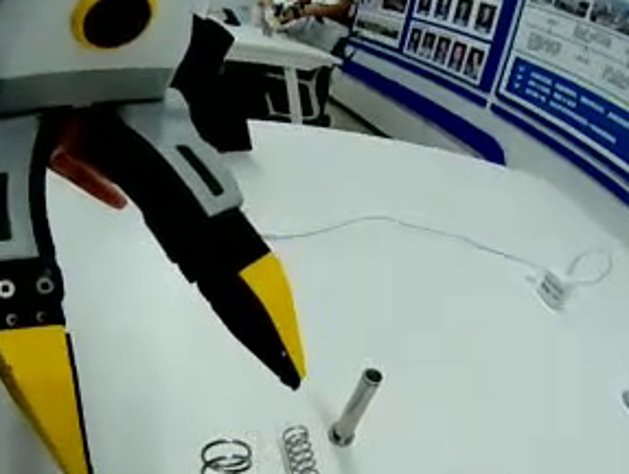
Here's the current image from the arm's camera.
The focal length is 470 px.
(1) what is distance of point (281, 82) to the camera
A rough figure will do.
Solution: 93 in from the camera.
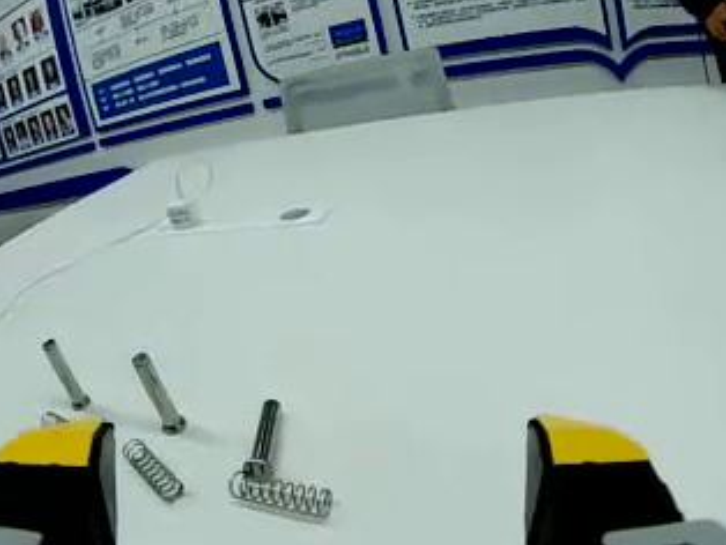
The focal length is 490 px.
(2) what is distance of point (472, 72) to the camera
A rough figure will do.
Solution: 81 in from the camera.
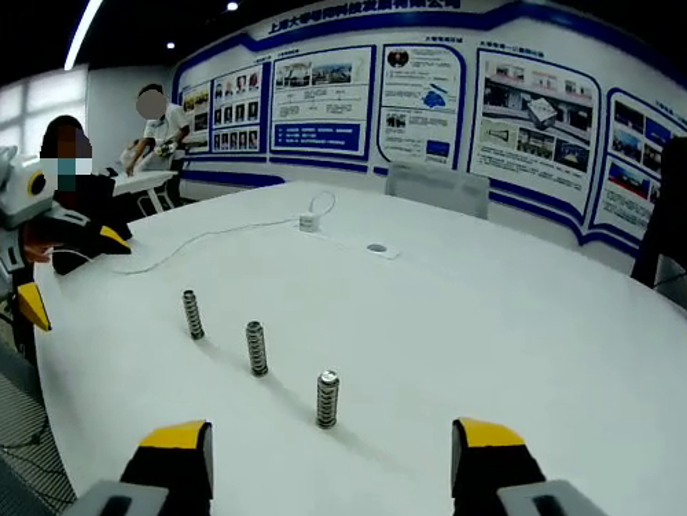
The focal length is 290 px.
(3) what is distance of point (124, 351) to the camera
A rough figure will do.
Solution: 10 in from the camera.
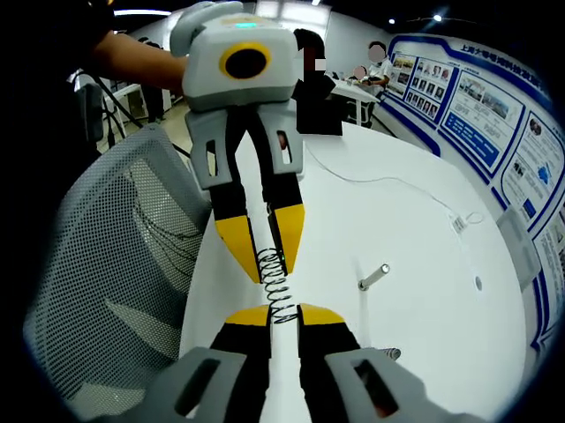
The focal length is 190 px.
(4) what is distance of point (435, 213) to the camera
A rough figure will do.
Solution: 15 in from the camera.
